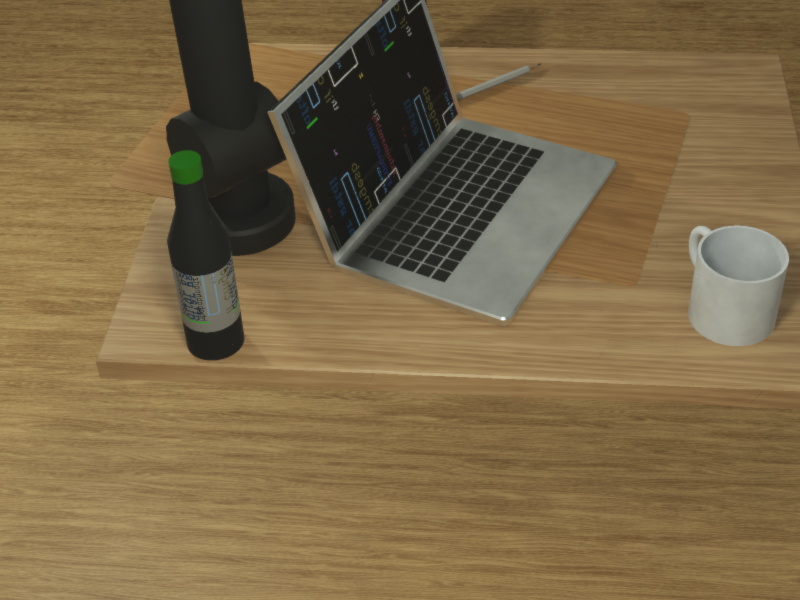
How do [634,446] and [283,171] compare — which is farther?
[634,446]

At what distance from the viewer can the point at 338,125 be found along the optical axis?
143.9 centimetres

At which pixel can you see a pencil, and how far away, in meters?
[495, 82], 1.712 meters

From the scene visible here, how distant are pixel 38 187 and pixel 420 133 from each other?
5.124 ft

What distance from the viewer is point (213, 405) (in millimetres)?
2399

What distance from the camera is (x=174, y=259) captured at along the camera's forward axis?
4.203 feet

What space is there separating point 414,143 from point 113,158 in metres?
1.56

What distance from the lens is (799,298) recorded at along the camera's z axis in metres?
1.40

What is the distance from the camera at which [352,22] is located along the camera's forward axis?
338.2cm

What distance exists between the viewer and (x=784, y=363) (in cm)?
133.1

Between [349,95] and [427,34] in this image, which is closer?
[349,95]

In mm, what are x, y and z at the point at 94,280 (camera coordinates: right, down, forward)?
(-613, -39, 2666)

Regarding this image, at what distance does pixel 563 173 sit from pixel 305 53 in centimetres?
43.8

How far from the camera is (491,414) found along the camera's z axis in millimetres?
2361

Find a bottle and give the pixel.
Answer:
(202, 265)

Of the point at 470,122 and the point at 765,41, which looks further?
the point at 765,41

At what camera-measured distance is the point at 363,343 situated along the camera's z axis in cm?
137.2

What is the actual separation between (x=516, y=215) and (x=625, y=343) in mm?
222

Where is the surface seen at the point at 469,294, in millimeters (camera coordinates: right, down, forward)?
(73, -6, 1403)
